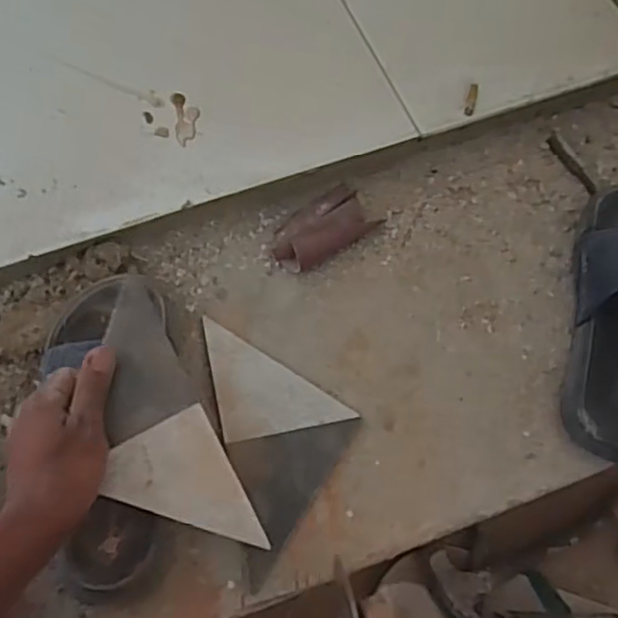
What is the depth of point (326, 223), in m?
0.677
